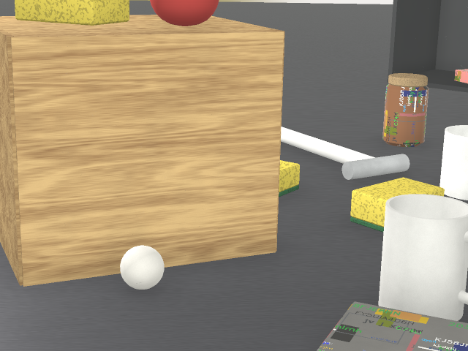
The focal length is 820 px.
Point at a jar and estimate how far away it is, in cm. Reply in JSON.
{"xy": [405, 110], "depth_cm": 140.0}
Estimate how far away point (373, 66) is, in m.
2.43
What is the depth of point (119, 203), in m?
0.82
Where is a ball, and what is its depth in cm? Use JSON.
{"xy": [142, 267], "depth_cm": 77.9}
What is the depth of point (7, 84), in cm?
76.3
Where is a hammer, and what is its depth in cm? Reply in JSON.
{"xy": [342, 155], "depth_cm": 128.1}
